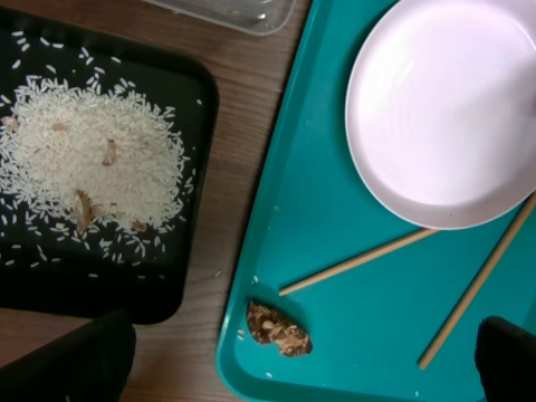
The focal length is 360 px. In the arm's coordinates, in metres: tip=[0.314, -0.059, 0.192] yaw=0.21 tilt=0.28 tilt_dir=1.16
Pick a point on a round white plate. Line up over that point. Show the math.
Round white plate: at (460, 85)
Where the gripper would land: (264, 190)
Offset right in the image ≈ 0.154 m
Offset up in the image ≈ 0.082 m
Image right, in the arm's axes = (cos(yaw), sin(yaw)) = (cos(0.21), sin(0.21)) = (0.978, 0.208)
Image up, in the arm's axes = (-sin(yaw), cos(yaw)) = (-0.208, 0.978)
Move = offset right × image right + offset up × image up = 0.154 × (0.978, 0.208) + 0.082 × (-0.208, 0.978) = (0.134, 0.112) m
Goal = tip + move = (0.314, -0.059) + (0.134, 0.112) = (0.448, 0.053) m
Length of the move = √(0.134² + 0.112²) = 0.175 m
Lined up already (within 0.02 m)? 0.175 ≥ 0.02, so no
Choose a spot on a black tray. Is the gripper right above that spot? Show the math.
Black tray: at (56, 288)
Where the gripper would land: (264, 190)
Offset right in the image ≈ -0.160 m
Offset up in the image ≈ -0.075 m
Image right, in the arm's axes = (cos(yaw), sin(yaw)) = (cos(0.21), sin(0.21)) = (0.978, 0.208)
Image up, in the arm's axes = (-sin(yaw), cos(yaw)) = (-0.208, 0.978)
Move = offset right × image right + offset up × image up = -0.160 × (0.978, 0.208) + (-0.075) × (-0.208, 0.978) = (-0.141, -0.107) m
Goal = tip + move = (0.314, -0.059) + (-0.141, -0.107) = (0.173, -0.166) m
Length of the move = √((-0.141)² + (-0.107)²) = 0.177 m
Lined up (within 0.02 m)? 0.177 ≥ 0.02, so no
